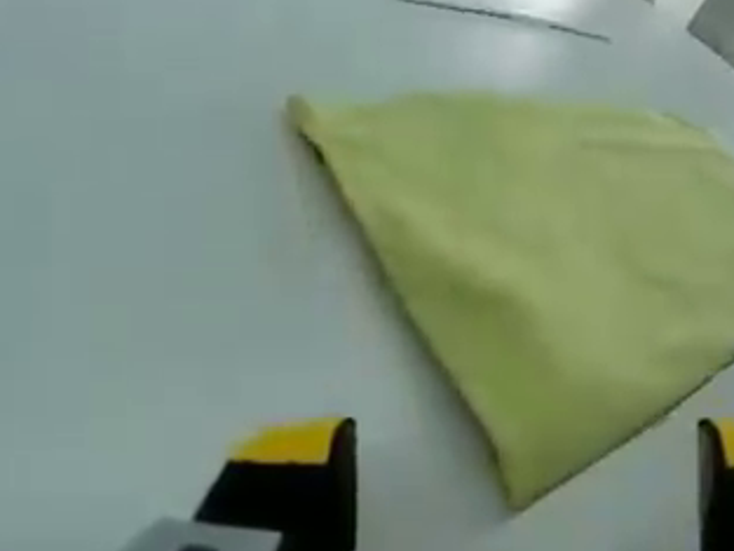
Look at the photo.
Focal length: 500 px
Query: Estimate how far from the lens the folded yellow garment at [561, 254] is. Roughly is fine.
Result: ~0.21 m.
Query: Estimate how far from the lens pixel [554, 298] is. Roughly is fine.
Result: ~0.19 m.
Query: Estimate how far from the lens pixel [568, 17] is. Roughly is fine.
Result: ~0.49 m.
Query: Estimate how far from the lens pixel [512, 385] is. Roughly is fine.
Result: ~0.16 m.
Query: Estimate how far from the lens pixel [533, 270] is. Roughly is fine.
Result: ~0.20 m.
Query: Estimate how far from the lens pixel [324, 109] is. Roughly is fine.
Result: ~0.24 m.
